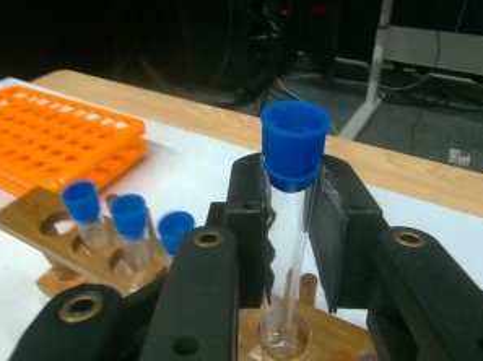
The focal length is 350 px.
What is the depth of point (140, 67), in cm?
163.6
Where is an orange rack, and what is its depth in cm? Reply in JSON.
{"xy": [26, 137], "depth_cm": 36.7}
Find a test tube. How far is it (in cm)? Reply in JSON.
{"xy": [80, 194], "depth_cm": 17.9}
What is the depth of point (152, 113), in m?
0.539
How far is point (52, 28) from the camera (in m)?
1.334
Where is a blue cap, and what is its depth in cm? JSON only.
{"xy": [295, 121], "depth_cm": 7.5}
